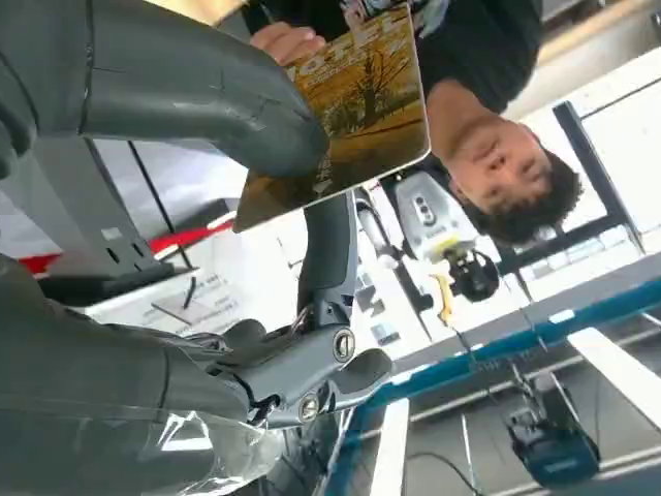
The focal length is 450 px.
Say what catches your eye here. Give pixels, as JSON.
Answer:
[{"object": "card", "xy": [348, 102]}]

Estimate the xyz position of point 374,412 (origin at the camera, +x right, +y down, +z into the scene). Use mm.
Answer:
(380, 1454, 3961)

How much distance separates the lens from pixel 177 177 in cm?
365.8

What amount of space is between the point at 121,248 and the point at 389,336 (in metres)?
4.869

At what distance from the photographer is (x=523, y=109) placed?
270.1 centimetres

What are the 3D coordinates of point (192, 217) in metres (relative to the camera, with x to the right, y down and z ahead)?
(-1.624, -0.359, 5.159)

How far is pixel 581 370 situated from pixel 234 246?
3.645m

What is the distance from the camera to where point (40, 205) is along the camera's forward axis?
1.035m

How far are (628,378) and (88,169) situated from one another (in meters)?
2.917

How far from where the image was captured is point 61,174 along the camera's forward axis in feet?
3.513

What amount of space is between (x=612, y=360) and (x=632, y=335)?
1.048m

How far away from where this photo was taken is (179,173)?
11.791 ft

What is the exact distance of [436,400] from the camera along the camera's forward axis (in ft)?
13.144

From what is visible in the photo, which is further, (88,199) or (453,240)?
(453,240)

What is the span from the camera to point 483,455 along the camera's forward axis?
10.685ft

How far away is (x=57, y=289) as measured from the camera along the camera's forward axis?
99.0 centimetres

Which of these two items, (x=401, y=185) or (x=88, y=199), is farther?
(x=401, y=185)
